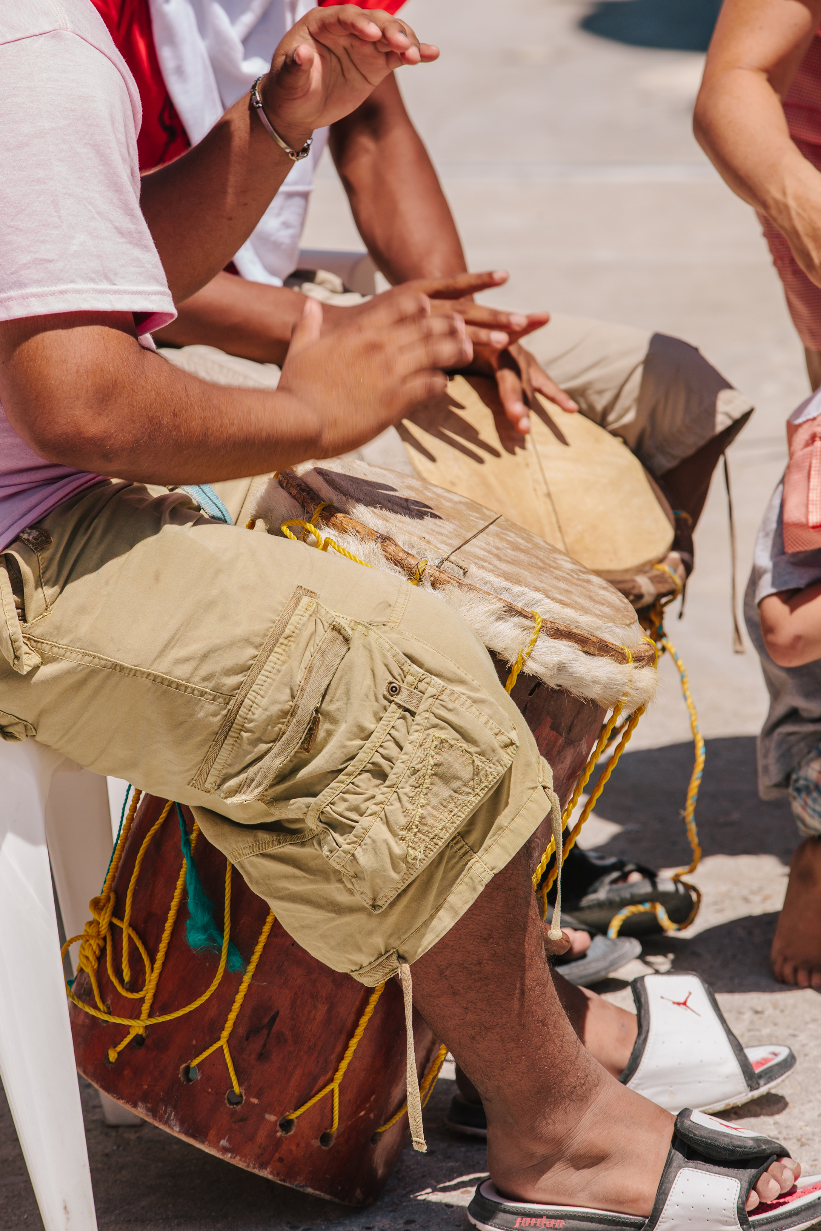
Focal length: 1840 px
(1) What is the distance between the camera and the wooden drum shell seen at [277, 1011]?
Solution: About 1.44 m.
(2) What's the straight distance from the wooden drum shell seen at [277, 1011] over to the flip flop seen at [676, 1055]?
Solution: About 0.36 m.
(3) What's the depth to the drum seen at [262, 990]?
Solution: About 1.44 m.
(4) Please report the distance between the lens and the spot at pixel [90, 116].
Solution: About 1.18 m.
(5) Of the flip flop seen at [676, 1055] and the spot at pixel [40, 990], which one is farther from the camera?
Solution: The flip flop seen at [676, 1055].
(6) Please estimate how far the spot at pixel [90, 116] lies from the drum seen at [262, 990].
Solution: About 0.67 m.
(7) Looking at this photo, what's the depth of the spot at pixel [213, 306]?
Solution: About 1.80 m.
